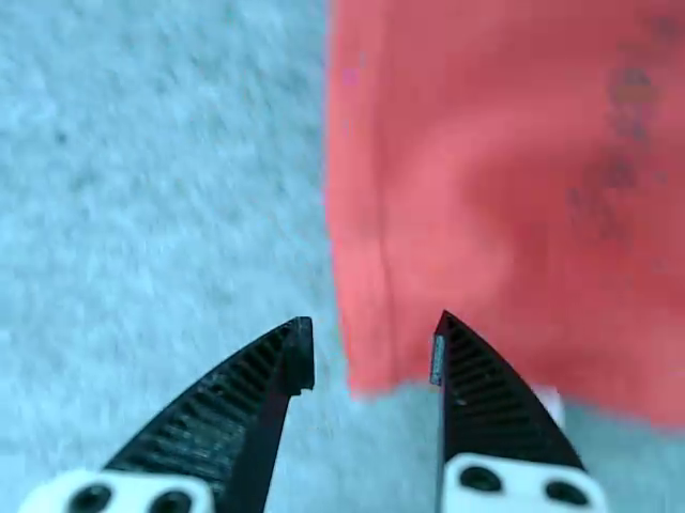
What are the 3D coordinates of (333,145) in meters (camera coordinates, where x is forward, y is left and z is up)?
(0.154, -0.001, 0.034)

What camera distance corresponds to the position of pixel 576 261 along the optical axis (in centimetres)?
17.0

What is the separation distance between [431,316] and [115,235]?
0.117m

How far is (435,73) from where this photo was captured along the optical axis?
144 mm

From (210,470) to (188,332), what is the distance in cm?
11.4

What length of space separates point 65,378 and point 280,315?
0.094 meters

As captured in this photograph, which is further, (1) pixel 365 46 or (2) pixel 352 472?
(2) pixel 352 472

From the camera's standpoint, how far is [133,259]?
17.3 cm

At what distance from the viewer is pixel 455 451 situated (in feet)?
0.268

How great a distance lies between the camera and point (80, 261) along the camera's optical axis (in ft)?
0.570

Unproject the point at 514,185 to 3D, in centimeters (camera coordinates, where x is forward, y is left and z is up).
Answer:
(15.9, -6.0, 2.2)

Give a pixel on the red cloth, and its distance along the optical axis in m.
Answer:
(369, 369), 0.195 m

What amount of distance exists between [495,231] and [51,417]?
196mm

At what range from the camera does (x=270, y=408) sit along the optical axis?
0.100 meters

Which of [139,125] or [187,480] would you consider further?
[139,125]

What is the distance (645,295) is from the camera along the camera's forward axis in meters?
0.175

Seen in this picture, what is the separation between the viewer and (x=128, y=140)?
0.506 ft

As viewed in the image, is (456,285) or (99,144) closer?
(99,144)
